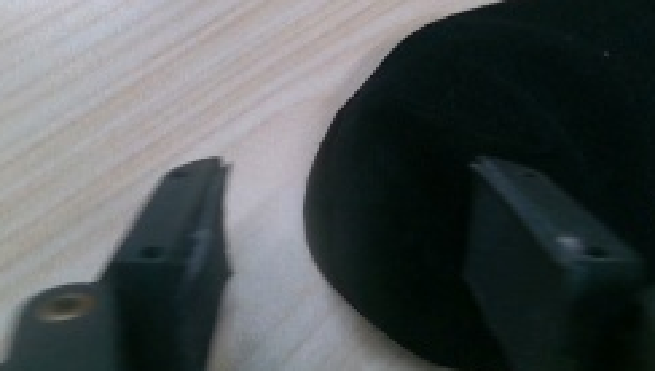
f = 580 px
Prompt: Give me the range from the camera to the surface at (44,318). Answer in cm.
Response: Approximately 6.4 cm.

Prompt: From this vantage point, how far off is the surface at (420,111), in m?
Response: Approximately 0.117 m.

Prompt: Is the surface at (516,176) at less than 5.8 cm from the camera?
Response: No.

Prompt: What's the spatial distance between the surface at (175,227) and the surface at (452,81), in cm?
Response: Approximately 7.2 cm.

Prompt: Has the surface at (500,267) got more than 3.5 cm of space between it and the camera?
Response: Yes.

